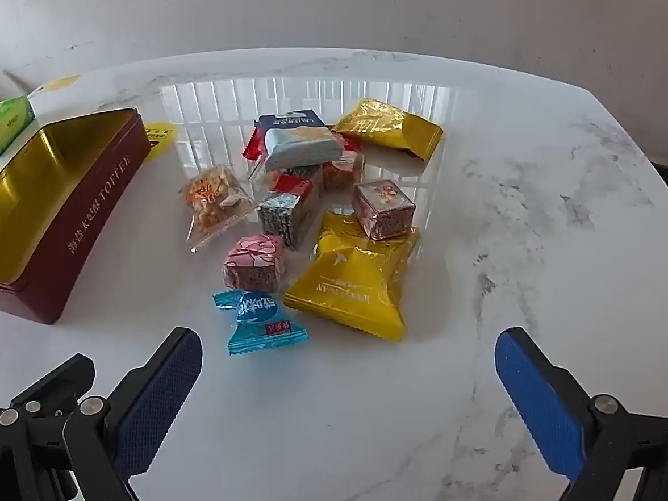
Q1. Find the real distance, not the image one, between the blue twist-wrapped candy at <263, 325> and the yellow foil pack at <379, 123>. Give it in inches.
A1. 9.1

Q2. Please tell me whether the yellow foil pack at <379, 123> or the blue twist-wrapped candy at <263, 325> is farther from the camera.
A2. yellow foil pack

